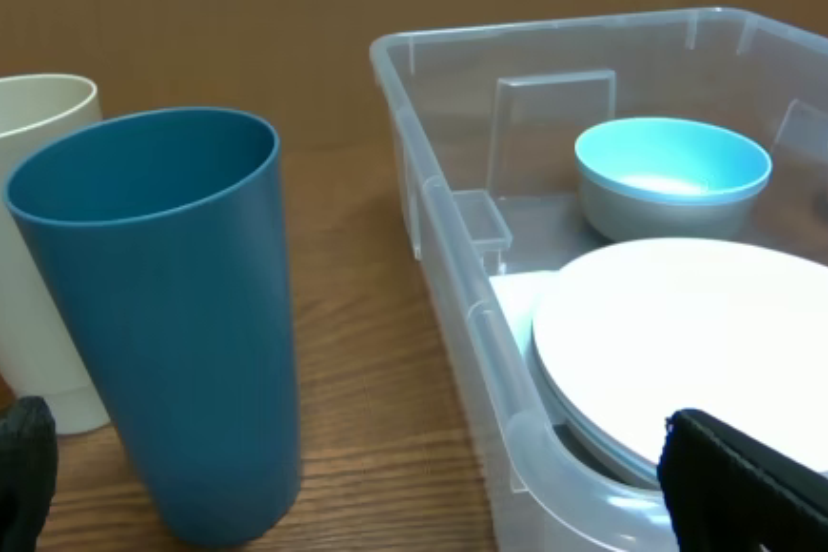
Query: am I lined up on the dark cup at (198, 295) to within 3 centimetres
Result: No
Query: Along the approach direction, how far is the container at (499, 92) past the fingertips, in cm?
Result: 38.0 centimetres
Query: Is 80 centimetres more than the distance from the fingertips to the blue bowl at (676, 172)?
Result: Yes
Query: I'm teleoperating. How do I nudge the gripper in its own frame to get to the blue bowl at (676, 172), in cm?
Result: 22.0 centimetres to the right, 9.4 centimetres down, 33.3 centimetres forward
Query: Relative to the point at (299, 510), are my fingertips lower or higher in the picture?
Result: Higher
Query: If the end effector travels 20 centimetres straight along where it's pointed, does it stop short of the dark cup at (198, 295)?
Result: No
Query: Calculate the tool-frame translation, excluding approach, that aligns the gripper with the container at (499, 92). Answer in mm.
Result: 100 millimetres to the right, 50 millimetres down
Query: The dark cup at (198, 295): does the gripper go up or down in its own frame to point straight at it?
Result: Down
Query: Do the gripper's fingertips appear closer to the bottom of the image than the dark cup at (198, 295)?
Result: Yes
